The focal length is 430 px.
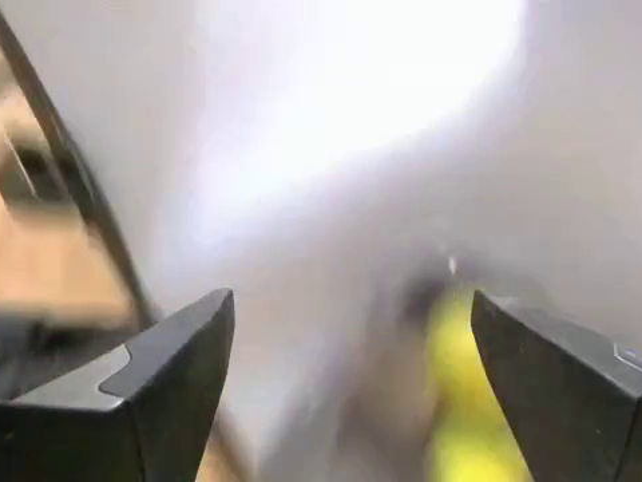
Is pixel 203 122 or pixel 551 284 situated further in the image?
pixel 203 122

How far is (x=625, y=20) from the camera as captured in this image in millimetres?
189

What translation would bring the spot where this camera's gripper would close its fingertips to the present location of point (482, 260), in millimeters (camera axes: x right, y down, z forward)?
(71, -9, 112)

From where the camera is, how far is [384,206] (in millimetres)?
235

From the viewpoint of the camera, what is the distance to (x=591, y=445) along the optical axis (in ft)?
0.22

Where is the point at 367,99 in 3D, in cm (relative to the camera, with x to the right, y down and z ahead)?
(2.5, -7.5, 23.1)

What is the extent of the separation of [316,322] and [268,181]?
8.7cm

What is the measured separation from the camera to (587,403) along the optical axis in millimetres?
67

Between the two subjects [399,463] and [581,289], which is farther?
[399,463]

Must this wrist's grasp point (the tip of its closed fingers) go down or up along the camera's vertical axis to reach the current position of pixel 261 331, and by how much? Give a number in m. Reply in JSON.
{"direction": "down", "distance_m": 0.037}

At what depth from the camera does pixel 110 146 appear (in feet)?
0.96

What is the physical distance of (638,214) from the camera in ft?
0.65

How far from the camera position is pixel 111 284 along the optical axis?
307 mm

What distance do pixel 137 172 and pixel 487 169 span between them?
217 mm

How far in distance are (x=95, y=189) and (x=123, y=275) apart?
0.06 m

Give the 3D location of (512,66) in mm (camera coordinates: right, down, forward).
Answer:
(92, -84, 206)

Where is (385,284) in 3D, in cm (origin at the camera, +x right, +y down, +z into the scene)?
(3.6, 2.4, 23.9)

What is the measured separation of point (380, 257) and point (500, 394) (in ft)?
0.49

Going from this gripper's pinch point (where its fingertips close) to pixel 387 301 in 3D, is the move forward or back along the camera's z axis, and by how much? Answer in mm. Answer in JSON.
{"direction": "forward", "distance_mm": 131}

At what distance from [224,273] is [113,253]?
0.09 meters

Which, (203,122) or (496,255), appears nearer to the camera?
(496,255)

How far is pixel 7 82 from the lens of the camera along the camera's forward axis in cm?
31.8

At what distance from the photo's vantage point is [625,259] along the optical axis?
20.1 cm

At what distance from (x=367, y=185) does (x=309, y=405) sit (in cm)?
13.7

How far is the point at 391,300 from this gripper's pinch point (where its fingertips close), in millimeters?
134
